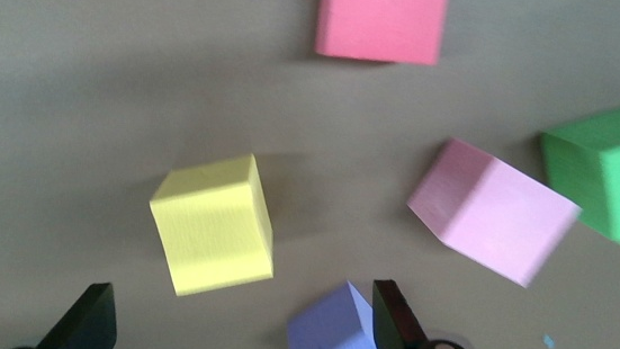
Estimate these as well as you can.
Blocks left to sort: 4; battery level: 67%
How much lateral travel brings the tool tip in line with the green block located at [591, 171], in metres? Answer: 0.21m to the right
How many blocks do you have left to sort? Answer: 4 blocks
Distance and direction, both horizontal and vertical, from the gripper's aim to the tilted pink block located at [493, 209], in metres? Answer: 0.14m to the right, 0.00m up
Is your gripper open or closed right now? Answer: It's open.
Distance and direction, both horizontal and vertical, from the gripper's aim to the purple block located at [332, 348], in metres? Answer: 0.05m to the right, 0.10m down
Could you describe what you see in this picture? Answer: I see yellow, green, blue, hot pink and light pink blocks spread out on a plain grey surface, with the dark fingers of my gripper at the bottom edge.
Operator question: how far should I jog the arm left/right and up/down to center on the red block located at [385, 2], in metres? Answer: 0.07m to the right, 0.12m up
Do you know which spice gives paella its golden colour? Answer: Saffron
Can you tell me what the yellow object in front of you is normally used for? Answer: It's a block, normally used for stacking and building in play.
